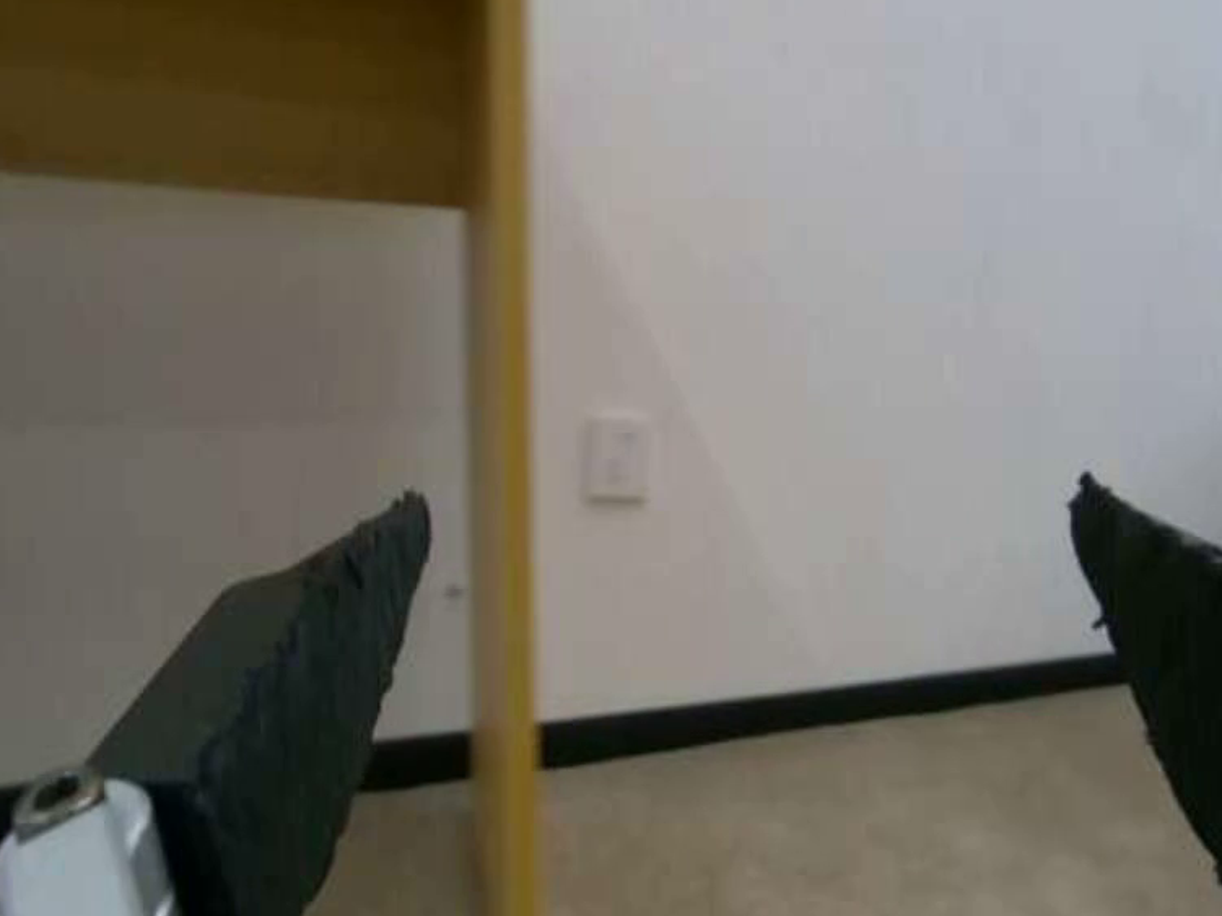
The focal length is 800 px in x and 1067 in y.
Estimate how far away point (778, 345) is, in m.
1.168
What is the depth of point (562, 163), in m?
1.047
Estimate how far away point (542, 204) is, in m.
1.043
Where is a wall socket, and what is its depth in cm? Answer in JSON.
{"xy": [617, 461], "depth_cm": 111.7}
